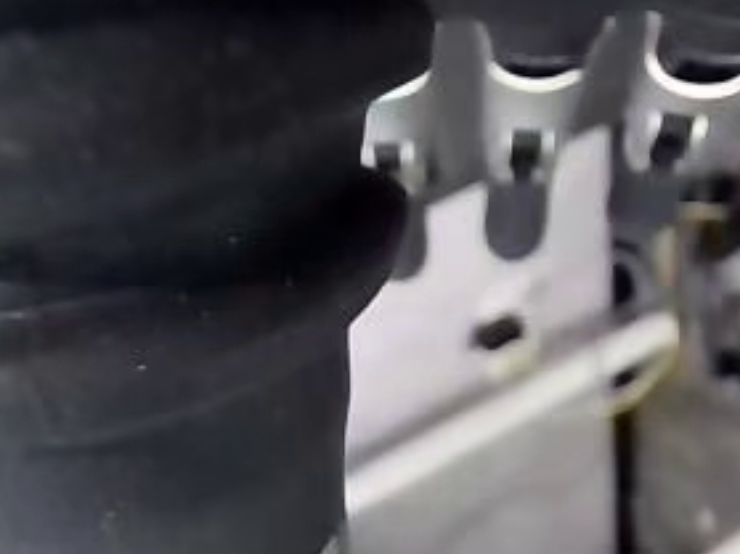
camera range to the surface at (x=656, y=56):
126mm
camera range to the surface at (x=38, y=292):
61mm
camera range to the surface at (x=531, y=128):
143mm
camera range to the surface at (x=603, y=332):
1163mm
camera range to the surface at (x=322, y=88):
61mm
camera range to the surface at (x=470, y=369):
1146mm
